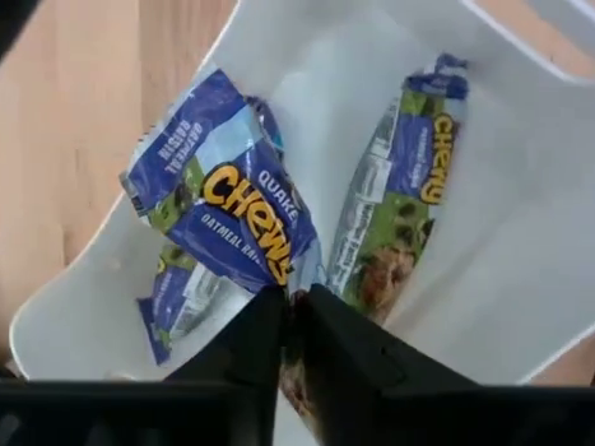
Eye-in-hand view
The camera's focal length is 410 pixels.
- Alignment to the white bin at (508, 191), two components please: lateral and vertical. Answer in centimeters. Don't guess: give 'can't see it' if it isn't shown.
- Right 10.1 centimetres; up 1.1 centimetres.
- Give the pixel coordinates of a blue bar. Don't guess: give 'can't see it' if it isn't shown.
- (222, 203)
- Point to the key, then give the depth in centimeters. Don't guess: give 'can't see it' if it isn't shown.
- can't see it
